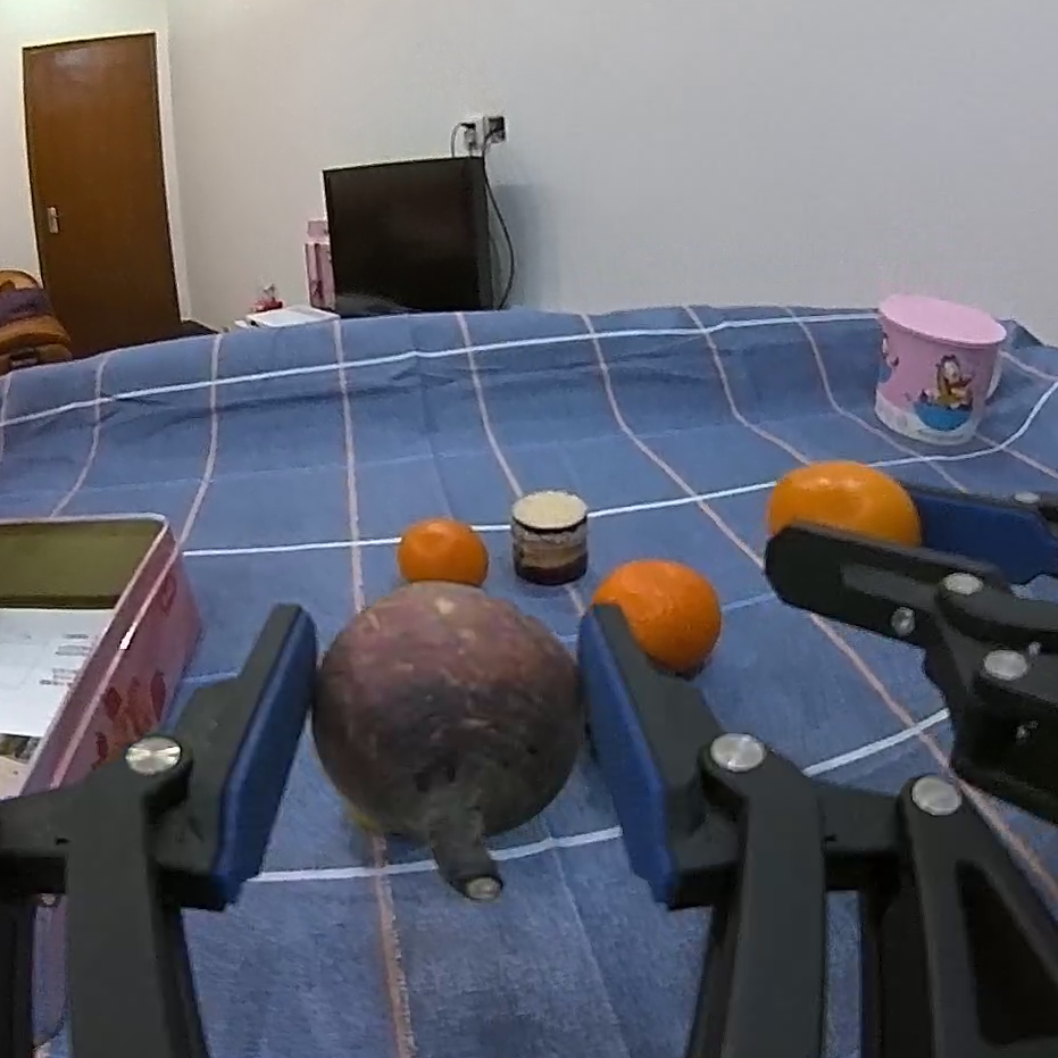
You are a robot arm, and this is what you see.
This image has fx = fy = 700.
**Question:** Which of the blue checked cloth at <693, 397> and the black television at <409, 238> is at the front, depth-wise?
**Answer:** blue checked cloth

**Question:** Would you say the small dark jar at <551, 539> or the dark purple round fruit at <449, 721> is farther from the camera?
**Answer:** small dark jar

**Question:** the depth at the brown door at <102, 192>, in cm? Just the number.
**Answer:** 377.0

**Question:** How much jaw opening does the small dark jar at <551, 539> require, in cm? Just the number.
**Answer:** 3.2

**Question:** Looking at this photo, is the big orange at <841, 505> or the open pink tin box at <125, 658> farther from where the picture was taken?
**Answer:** open pink tin box

